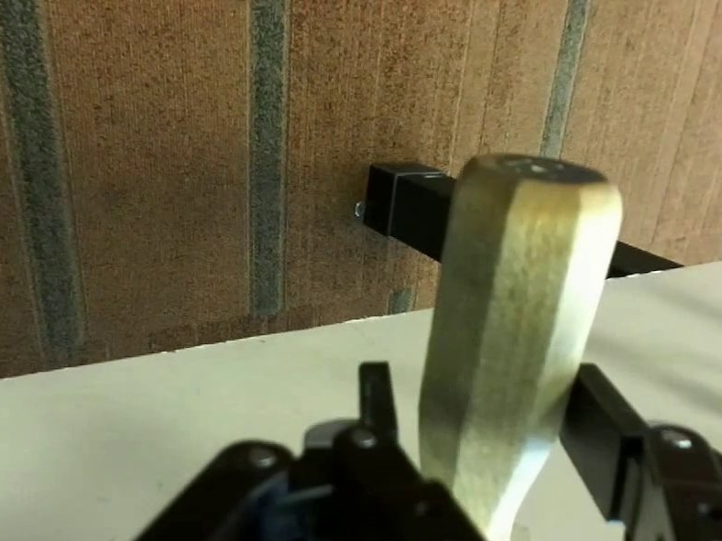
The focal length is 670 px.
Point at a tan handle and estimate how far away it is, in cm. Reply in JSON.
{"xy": [535, 211], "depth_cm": 13.3}
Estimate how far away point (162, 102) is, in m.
0.897
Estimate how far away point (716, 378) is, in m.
0.466
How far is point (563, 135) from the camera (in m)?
1.337
